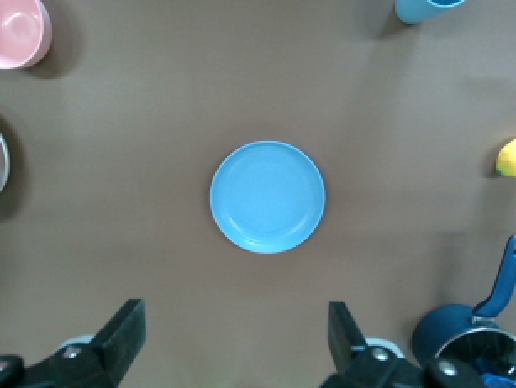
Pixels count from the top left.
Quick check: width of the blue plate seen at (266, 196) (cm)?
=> Somewhere near 19.9 centimeters.
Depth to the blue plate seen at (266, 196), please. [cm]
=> It's roughly 55.3 centimeters from the lens.
